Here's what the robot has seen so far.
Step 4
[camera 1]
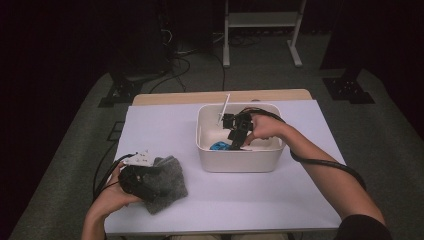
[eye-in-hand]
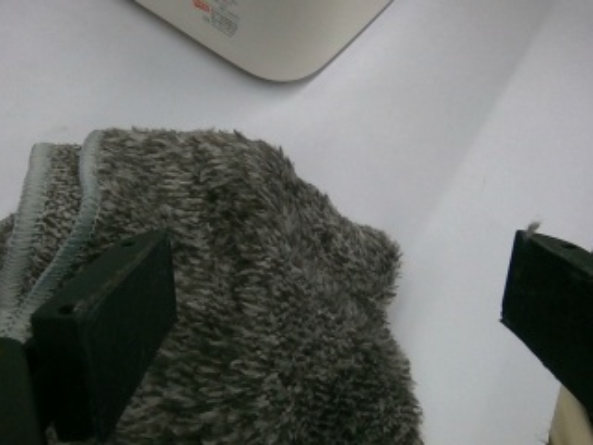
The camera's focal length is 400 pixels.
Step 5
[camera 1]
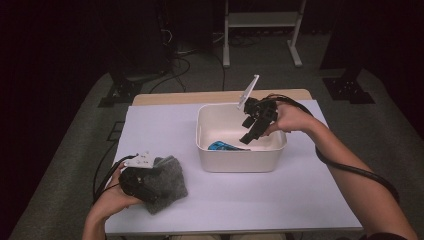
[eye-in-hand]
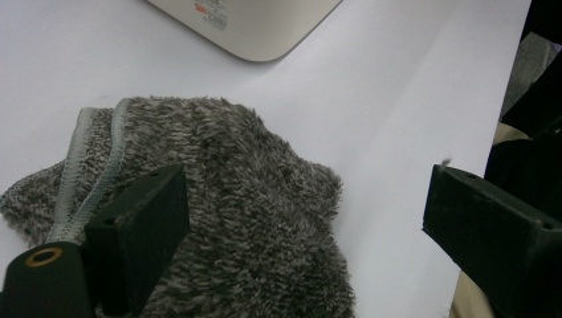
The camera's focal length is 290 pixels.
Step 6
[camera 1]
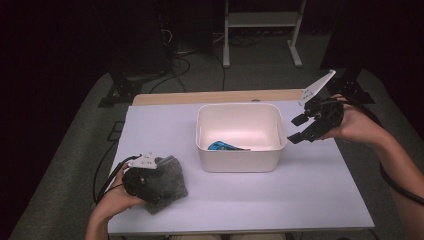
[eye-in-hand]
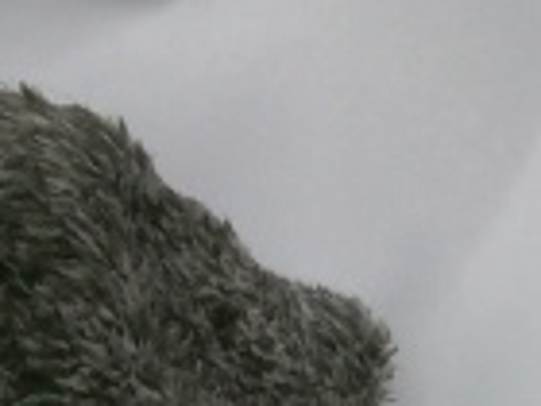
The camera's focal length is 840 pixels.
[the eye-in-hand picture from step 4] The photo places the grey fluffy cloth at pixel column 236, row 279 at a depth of 12 centimetres.
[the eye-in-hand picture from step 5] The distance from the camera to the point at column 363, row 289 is 17 centimetres.
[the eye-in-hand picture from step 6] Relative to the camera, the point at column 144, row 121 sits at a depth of 20 centimetres.
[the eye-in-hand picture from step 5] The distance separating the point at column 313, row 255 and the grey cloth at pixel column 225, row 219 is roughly 4 centimetres.
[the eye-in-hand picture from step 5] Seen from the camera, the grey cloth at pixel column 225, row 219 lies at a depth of 11 centimetres.
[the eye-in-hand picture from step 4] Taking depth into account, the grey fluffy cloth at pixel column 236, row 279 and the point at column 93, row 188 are 5 centimetres apart.
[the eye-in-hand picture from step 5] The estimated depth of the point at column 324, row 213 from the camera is 15 centimetres.
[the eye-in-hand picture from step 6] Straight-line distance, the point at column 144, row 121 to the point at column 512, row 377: 10 centimetres.
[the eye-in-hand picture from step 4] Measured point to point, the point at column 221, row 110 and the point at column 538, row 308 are 18 centimetres apart.
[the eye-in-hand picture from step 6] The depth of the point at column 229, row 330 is 14 centimetres.
